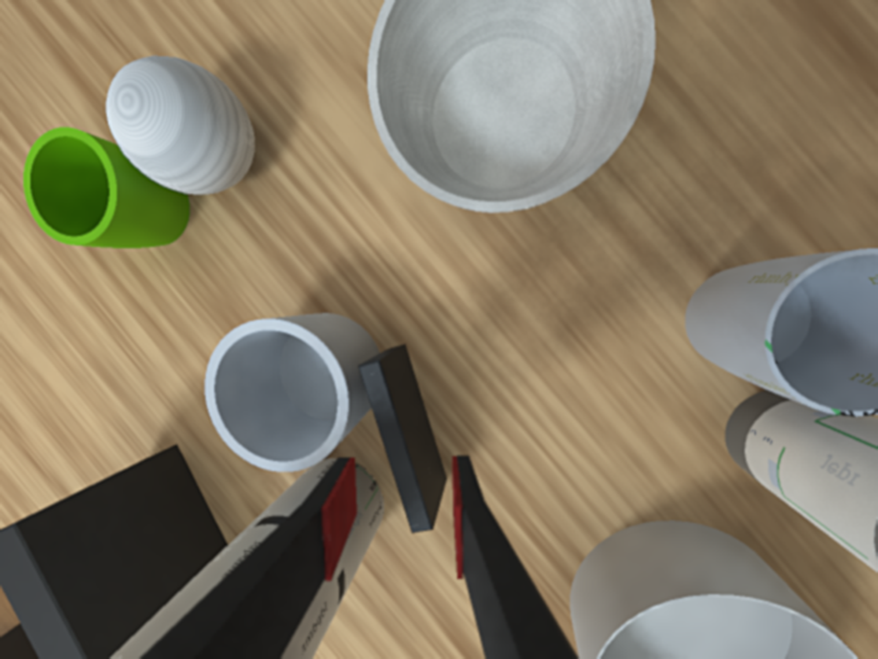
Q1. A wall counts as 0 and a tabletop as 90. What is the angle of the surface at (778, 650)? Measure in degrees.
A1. 90°

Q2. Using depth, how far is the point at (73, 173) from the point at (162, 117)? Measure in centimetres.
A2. 8.7 centimetres

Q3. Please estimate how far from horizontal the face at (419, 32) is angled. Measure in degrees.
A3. 69°

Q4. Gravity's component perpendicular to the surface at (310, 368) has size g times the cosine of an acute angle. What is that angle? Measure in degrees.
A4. 0°

